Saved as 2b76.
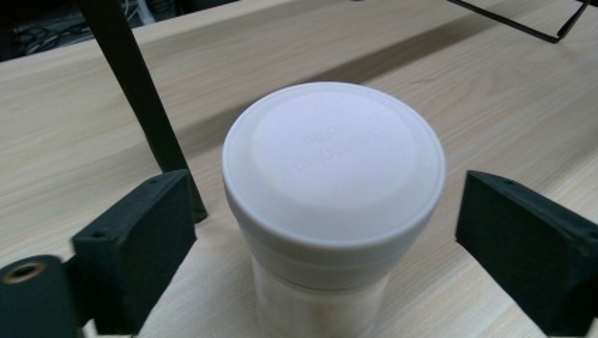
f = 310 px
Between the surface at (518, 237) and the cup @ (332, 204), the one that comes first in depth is the surface at (518, 237).
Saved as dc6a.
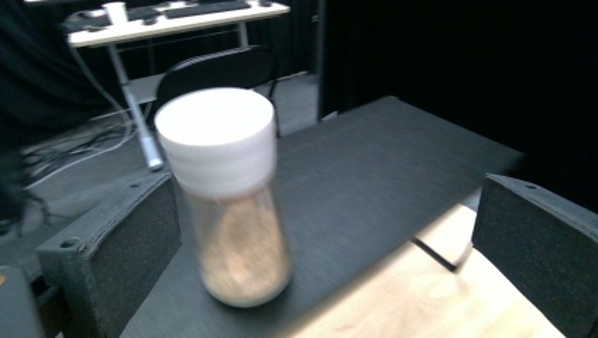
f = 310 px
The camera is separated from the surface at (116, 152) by 2.268 m.
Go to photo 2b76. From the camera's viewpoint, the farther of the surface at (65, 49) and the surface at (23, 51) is the surface at (23, 51).
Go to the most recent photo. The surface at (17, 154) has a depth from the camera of 2.040 m.
